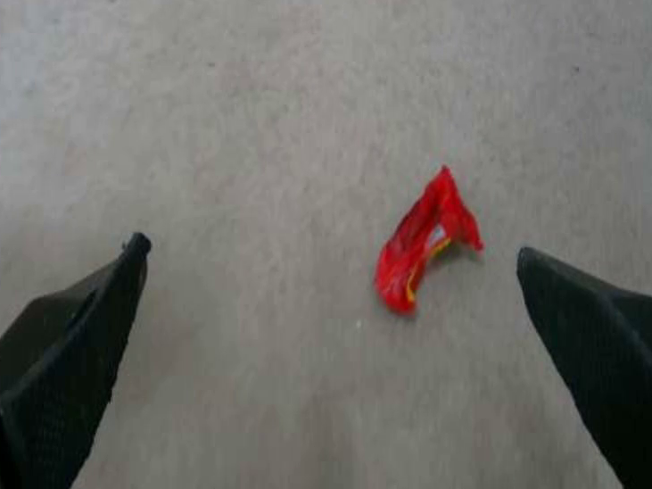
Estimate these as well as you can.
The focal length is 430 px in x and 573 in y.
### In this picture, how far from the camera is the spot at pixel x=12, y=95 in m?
approximately 0.337 meters

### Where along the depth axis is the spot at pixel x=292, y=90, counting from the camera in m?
approximately 0.318 meters

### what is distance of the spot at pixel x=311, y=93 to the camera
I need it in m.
approximately 0.315 meters

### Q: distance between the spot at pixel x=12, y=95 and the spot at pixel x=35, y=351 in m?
approximately 0.339 meters

